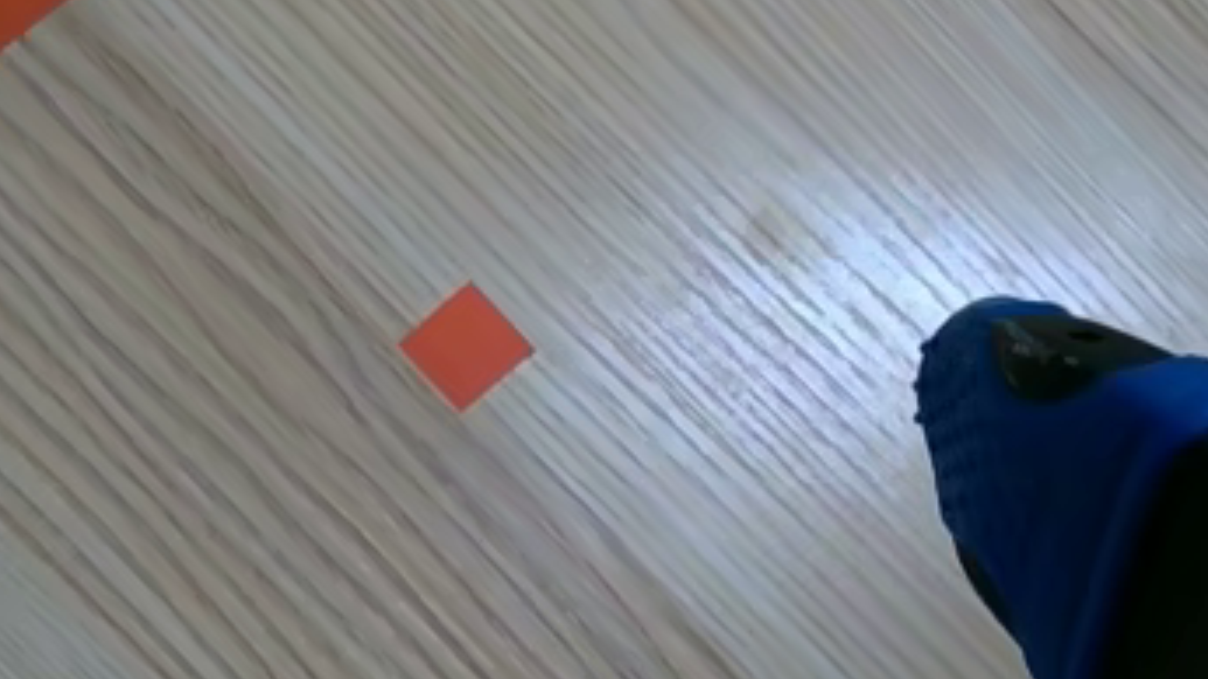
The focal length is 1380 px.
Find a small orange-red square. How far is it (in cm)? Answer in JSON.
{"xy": [463, 348], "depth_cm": 27.6}
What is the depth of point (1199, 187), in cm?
31.8
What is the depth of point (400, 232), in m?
0.278
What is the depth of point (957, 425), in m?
0.115
